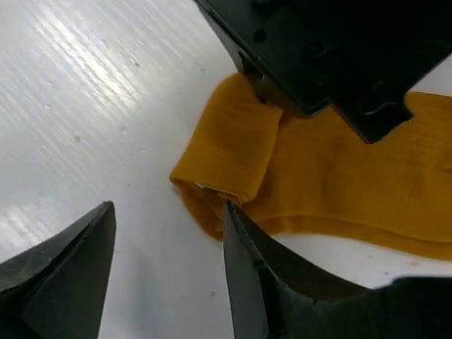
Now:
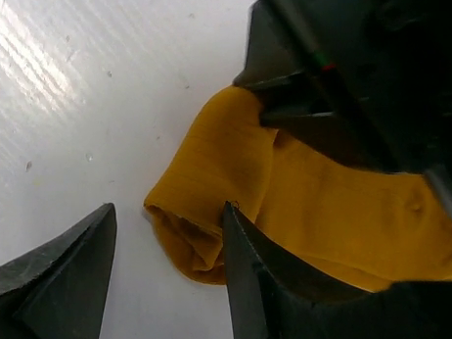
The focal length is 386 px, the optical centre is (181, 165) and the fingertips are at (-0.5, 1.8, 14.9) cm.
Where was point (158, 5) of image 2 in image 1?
[175, 6]
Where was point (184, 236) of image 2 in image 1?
[207, 203]
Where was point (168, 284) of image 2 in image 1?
[195, 241]
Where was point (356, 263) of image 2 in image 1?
[383, 224]
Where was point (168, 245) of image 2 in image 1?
[194, 211]
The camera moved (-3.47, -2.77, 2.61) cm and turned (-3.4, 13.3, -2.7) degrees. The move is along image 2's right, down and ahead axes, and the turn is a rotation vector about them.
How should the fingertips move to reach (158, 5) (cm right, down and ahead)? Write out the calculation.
In image 1: (175, 6)
Lens distortion: small
Without the rotation = (175, 6) rotated by (3.4, -13.3, 2.7) degrees = (91, -29)
Shift in x = 91 − 158 = -67 px
Pixels from centre = 91 − 181 = -90 px
Depth = (focal length × move right − pixels from centre × move ahead) / shift = (386 × (-3.47) − (-90) × 2.61) / (-67) = (-1339.42 − (-234.9)) / (-67) = -1104.52 / (-67) = 16.5 cm
Right of the camera = (x − centre x) × depth / focal length = (158 − 181) × 16.5 / 386 = -1.0 cm
Down from the camera = (y − centre y) × depth / focal length = (5 − 165) × 16.5 / 386 = -6.8 cm
Offset = (right, down, depth) − fingertips = (-1.0, -6.8, 16.5) − (-0.5, 1.8, 14.9) = (-0.5, -8.6, 1.6) cm
If I closed now, would that point be between the fingertips? no
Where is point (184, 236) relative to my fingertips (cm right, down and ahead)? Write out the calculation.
In image 1: (207, 203)
Lens distortion: small
Without the rotation = (207, 203) rotated by (3.4, -13.3, 2.7) degrees = (116, 179)
Shift in x = 116 − 184 = -68 px
Pixels from centre = 116 − 181 = -65 px
Depth = (focal length × move right − pixels from centre × move ahead) / shift = (386 × (-3.47) − (-65) × 2.61) / (-68) = (-1339.42 − (-169.65)) / (-68) = -1169.77 / (-68) = 17.2 cm
Right of the camera = (x − centre x) × depth / focal length = (184 − 181) × 17.2 / 386 = 0.1 cm
Down from the camera = (y − centre y) × depth / focal length = (236 − 165) × 17.2 / 386 = 3.2 cm
Offset = (right, down, depth) − fingertips = (0.1, 3.2, 17.2) − (-0.5, 1.8, 14.9) = (0.6, 1.4, 2.3) cm
If I closed now, would that point be between the fingertips? no
